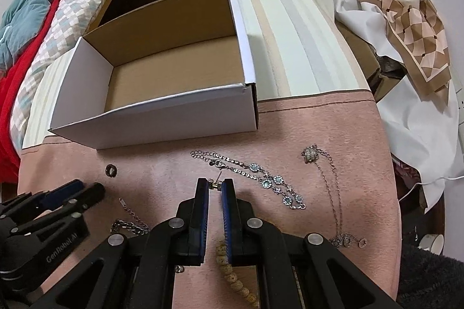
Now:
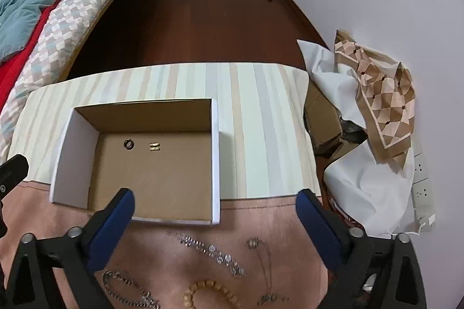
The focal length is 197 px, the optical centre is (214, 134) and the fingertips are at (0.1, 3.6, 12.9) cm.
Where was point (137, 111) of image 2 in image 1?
[149, 19]
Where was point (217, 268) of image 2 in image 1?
[265, 198]
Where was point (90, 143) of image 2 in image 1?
[102, 76]
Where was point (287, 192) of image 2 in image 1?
[339, 86]
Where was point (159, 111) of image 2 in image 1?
[173, 11]
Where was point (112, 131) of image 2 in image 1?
[126, 61]
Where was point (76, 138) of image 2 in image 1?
[84, 65]
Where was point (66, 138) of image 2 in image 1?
[71, 64]
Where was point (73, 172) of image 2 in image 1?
[80, 100]
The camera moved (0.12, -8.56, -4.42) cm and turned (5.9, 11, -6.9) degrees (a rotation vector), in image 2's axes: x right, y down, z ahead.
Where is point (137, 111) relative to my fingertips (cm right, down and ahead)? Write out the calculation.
In image 1: (149, 19)
Lens distortion: too large to triangulate
Depth by eye ≈ 21.2 cm
Right of the camera ≈ -8.8 cm
Down from the camera ≈ -2.6 cm
Offset = (right, down, depth) − fingertips = (-8.8, -2.6, 21.2) − (0.1, 3.6, 12.9) = (-8.9, -6.2, 8.3) cm
Would closing now pinch that exact spot? no
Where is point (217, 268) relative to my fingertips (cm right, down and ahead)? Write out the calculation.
In image 1: (265, 198)
Lens distortion: too large to triangulate
Depth by eye ≈ 18.6 cm
Right of the camera ≈ 0.3 cm
Down from the camera ≈ 15.2 cm
Offset = (right, down, depth) − fingertips = (0.3, 15.2, 18.6) − (0.1, 3.6, 12.9) = (0.2, 11.6, 5.7) cm
Would closing now pinch that exact spot? no
